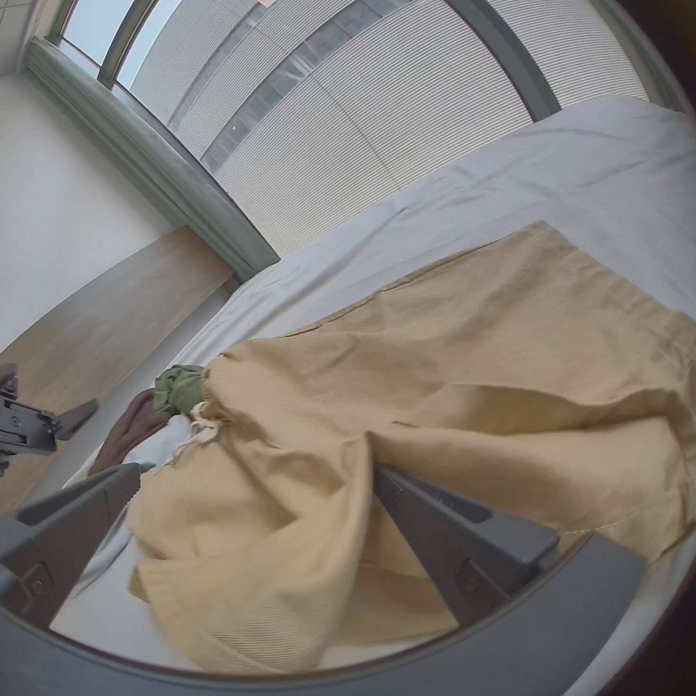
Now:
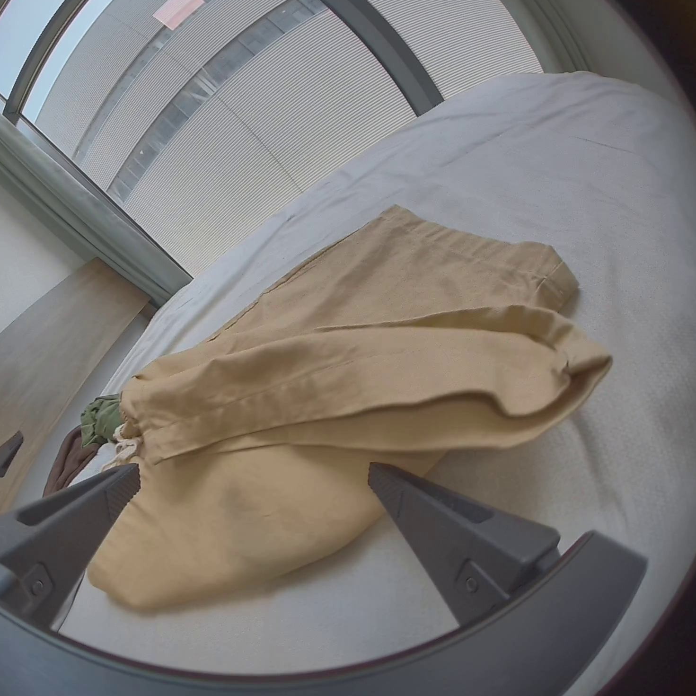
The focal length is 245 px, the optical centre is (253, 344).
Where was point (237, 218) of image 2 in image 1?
[335, 202]
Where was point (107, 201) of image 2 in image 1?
[201, 171]
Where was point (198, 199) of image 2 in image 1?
[296, 178]
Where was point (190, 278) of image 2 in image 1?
[277, 258]
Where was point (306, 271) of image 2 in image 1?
[437, 275]
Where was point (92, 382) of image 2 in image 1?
[167, 345]
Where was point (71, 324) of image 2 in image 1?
[154, 287]
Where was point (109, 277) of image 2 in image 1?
[196, 247]
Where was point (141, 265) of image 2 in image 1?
[230, 238]
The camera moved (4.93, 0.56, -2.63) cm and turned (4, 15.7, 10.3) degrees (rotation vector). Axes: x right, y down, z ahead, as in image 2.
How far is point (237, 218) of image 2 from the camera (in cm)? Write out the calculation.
In image 1: (335, 202)
Lens distortion: too large to triangulate
Depth by eye ~ 107.5 cm
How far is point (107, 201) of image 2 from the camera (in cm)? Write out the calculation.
In image 1: (201, 171)
Lens distortion: too large to triangulate
Depth by eye ~ 103.0 cm
